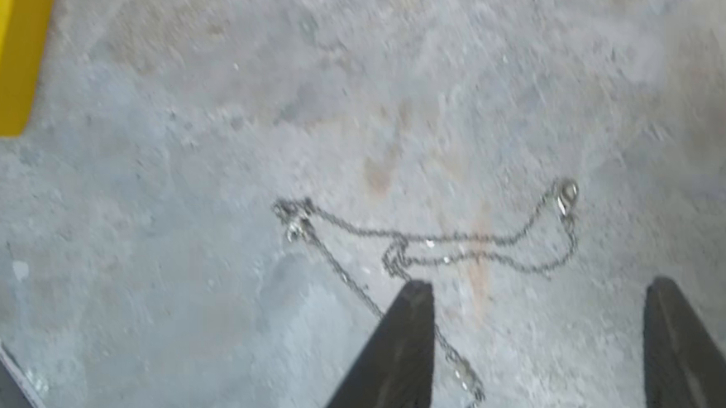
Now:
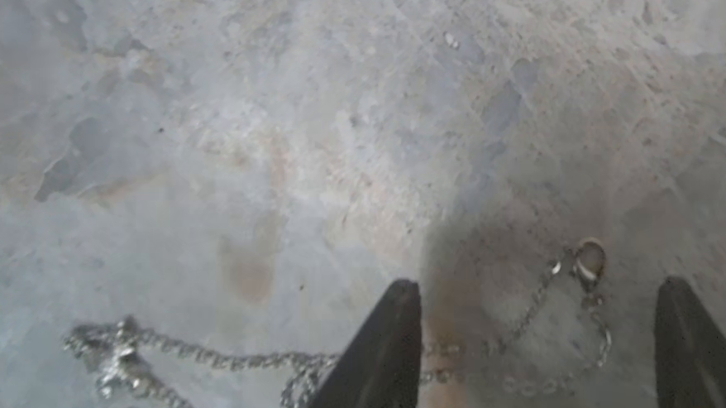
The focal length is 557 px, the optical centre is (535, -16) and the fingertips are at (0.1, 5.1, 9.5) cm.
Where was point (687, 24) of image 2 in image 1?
[635, 64]
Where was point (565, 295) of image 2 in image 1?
[551, 215]
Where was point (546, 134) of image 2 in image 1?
[550, 118]
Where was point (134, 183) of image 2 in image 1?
[325, 120]
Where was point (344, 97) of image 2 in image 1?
[444, 85]
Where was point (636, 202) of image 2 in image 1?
[598, 164]
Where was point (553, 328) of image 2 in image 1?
[542, 235]
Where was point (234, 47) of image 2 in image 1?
[390, 51]
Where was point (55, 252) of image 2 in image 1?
[276, 155]
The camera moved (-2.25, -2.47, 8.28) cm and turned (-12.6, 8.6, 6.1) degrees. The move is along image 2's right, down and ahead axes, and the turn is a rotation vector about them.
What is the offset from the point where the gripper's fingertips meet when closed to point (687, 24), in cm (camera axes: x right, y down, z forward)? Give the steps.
Same point in image 1: (635, 64)
Lens distortion: small
With the camera's turn undone = (635, 64) rotated by (12.6, -8.6, -6.1) degrees = (551, -66)
Parallax in x = 551 - 687 = -136 px
Pixels from centre = 551 - 535 = 16 px
Depth = (focal length * move right - pixels from centre * move ahead) / parallax = (557 * (-2.25) - 16 * 8.28) / (-136) = (-1253.25 - 132.48) / (-136) = -1385.73 / (-136) = 10.2 cm
Right of the camera = (x - centre x) * depth / focal length = (687 - 535) * 10.2 / 557 = 2.8 cm
Down from the camera = (y - centre y) * depth / focal length = (24 - (-16)) * 10.2 / 557 = 0.7 cm
Offset = (right, down, depth) - fingertips = (2.8, 0.7, 10.2) - (0.1, 5.1, 9.5) = (2.7, -4.4, 0.7) cm
Between the fingers? no
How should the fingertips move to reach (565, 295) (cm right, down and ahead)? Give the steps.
Same point in image 1: (551, 215)
Lens distortion: small
With the camera's turn undone = (551, 215) rotated by (12.6, -8.6, -6.1) degrees = (485, 84)
Parallax in y = 84 - 295 = -211 px
Pixels from centre = 84 - (-16) = 100 px
Depth = (focal length * move down - pixels from centre * move ahead) / parallax = (557 * (-2.47) - 100 * 8.28) / (-211) = (-1375.79 - 828) / (-211) = -2203.79 / (-211) = 10.4 cm
Right of the camera ≈ 0.6 cm
Down from the camera ≈ 5.4 cm
Offset = (right, down, depth) - fingertips = (0.6, 5.4, 10.4) - (0.1, 5.1, 9.5) = (0.5, 0.3, 0.9) cm
Between the fingers? maybe
